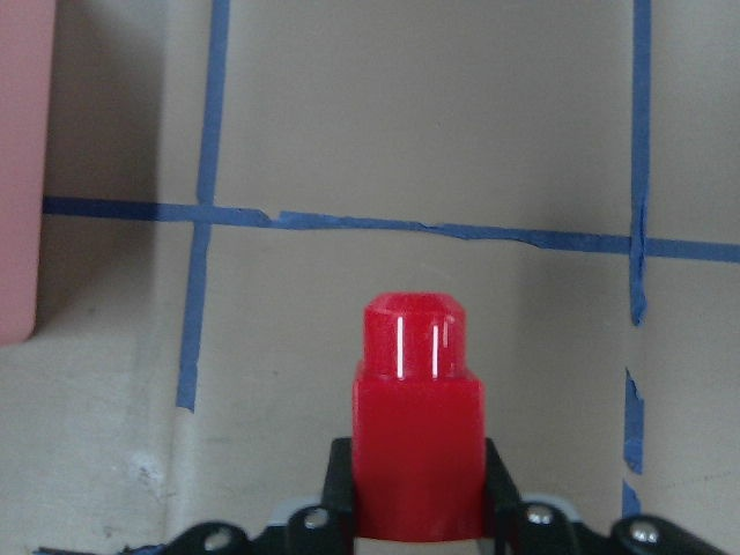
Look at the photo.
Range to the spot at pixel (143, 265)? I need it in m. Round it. 0.29 meters
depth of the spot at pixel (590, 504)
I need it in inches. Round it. 11 inches
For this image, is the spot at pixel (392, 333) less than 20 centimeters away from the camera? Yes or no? Yes
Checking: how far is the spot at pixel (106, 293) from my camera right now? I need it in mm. 291 millimeters
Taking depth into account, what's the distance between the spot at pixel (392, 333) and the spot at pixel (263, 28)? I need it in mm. 234 millimeters
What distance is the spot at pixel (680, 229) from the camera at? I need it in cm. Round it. 29 centimeters
